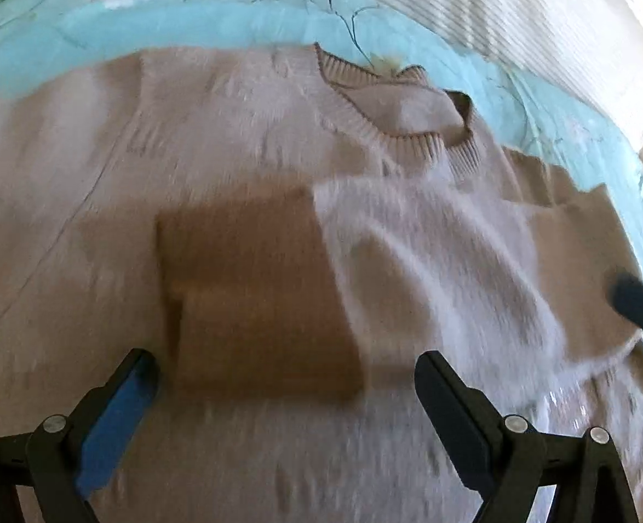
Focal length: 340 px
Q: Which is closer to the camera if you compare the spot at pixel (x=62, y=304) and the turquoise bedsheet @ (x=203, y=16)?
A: spot at pixel (x=62, y=304)
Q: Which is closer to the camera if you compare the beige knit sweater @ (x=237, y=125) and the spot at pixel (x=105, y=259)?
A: spot at pixel (x=105, y=259)
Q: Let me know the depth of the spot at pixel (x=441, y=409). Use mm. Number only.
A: 89
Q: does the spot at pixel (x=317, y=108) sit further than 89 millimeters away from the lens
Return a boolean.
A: true
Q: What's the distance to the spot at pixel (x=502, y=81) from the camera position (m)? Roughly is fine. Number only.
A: 0.36
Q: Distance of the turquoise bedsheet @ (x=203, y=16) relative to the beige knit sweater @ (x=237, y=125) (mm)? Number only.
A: 133
